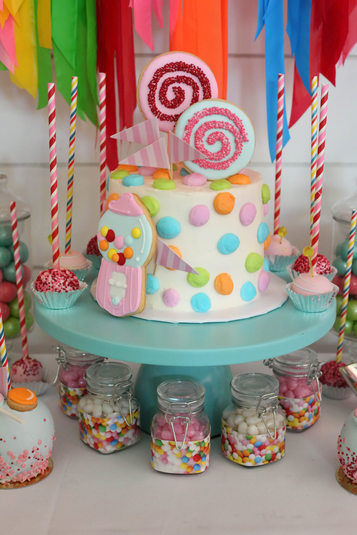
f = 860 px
- Please identify which of the teal cake stand and the rainbow striped straw seen at (71, 162) is nearest the camera.
- It's the teal cake stand.
- Could you estimate how far the glass apothecary jar seen at (181, 429) is from the camera?
- Around 820 mm.
- teleop here, will the glass apothecary jar seen at (181, 429) fit between the pads at 100 mm open? Answer yes or no.
- Yes.
- which is bigger between the rainbow striped straw seen at (71, 162) and the teal cake stand
- Probably the teal cake stand.
- Before I do anything, I need to know how wide the rainbow striped straw seen at (71, 162) is.
- Best guess: 5 mm.
- Work out how far the striped paper straw seen at (54, 178) is from the glass apothecary jar seen at (181, 429).
- roughly 273 mm
- How long is the striped paper straw seen at (54, 178) please?
- 181 mm, roughly.
